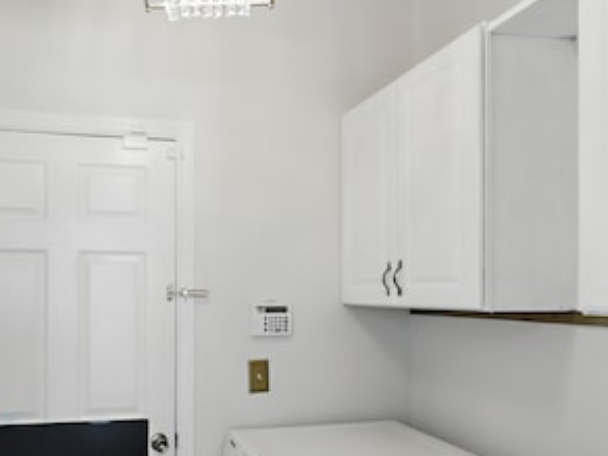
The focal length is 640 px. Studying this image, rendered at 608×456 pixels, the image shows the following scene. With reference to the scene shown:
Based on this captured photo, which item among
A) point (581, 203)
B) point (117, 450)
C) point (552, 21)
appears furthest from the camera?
point (117, 450)

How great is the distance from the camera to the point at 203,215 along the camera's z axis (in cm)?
228

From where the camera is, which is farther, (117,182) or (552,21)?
(117,182)

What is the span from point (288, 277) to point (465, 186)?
855 millimetres

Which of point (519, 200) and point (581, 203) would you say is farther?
point (519, 200)

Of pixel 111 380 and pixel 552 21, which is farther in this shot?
pixel 111 380

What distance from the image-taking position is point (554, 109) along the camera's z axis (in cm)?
177

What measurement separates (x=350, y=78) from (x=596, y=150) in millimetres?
1349

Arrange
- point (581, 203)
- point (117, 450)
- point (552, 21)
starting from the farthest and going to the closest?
point (117, 450) → point (552, 21) → point (581, 203)

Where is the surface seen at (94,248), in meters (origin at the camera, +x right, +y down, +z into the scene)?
(-0.72, 0.07, 2.10)

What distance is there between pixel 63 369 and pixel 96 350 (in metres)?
0.13

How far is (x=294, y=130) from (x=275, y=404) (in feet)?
3.37

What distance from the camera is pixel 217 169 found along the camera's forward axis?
2.32 meters

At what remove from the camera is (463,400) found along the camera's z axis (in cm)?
224

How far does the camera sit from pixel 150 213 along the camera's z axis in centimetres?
220

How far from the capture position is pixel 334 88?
2.54 meters

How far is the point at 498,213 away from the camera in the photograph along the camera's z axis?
1.69 metres

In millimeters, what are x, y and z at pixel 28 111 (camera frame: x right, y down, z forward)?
(-923, -389, 2067)

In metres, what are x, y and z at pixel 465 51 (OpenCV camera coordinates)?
(0.40, -0.44, 1.76)

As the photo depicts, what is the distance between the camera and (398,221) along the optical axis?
6.75 ft

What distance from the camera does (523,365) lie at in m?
2.00

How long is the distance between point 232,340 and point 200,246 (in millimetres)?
359

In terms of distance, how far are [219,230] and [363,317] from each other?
66 cm
